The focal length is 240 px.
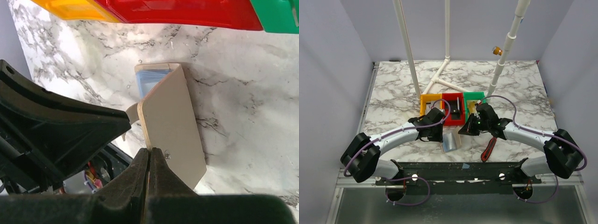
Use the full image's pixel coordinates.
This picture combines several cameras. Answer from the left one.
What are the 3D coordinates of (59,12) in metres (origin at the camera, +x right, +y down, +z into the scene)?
(-0.096, -0.107, 0.264)

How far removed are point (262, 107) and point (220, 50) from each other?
0.052 meters

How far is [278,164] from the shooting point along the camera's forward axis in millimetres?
170

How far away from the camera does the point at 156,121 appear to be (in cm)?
15.2

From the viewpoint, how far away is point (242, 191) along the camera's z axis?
0.677ft

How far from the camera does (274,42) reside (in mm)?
144

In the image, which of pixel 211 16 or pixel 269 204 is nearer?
pixel 269 204

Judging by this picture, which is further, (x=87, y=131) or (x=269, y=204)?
(x=87, y=131)

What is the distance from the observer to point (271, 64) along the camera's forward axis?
0.150 metres

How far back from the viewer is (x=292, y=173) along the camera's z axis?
6.44 inches

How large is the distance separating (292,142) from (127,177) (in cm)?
12.3

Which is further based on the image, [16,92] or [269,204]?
[16,92]

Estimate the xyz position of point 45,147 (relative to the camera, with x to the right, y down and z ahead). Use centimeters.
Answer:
(-8.6, 2.9, 19.9)

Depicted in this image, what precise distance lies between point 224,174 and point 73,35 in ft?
0.911

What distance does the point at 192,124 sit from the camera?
207 millimetres

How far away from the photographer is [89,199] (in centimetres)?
3.4

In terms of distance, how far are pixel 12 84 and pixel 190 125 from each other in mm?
144
